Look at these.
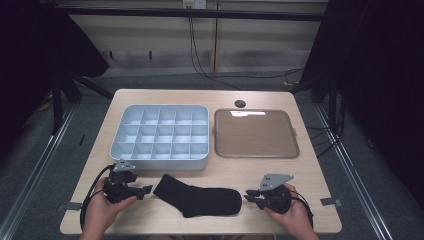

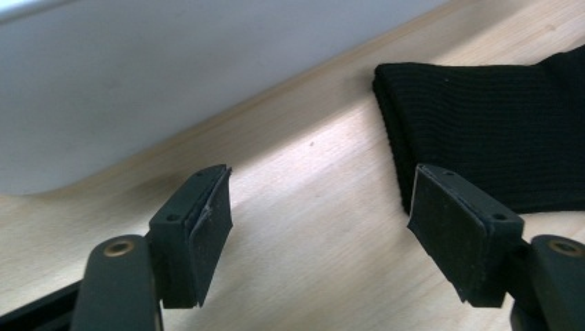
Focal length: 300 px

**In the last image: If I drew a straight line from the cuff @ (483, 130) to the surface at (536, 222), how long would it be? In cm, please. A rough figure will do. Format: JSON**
{"estimate_cm": 5}

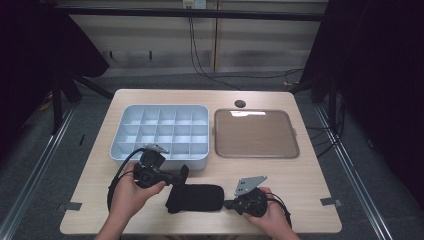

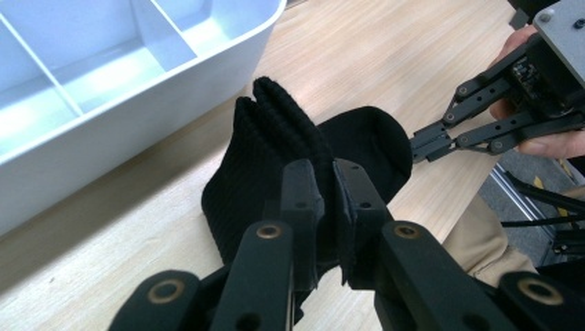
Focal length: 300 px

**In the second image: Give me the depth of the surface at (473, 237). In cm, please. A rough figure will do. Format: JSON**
{"estimate_cm": 7}

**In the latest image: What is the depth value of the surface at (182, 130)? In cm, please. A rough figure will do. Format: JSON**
{"estimate_cm": 20}

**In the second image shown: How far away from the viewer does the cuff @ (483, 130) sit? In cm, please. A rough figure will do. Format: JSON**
{"estimate_cm": 15}

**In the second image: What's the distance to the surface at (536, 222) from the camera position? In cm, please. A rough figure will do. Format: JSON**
{"estimate_cm": 14}

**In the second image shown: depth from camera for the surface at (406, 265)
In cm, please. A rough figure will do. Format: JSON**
{"estimate_cm": 12}

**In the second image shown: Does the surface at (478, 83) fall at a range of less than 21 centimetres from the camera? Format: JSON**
{"estimate": true}

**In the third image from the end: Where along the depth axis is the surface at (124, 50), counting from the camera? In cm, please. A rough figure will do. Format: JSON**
{"estimate_cm": 7}

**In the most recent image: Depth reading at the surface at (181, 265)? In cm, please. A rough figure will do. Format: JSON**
{"estimate_cm": 18}

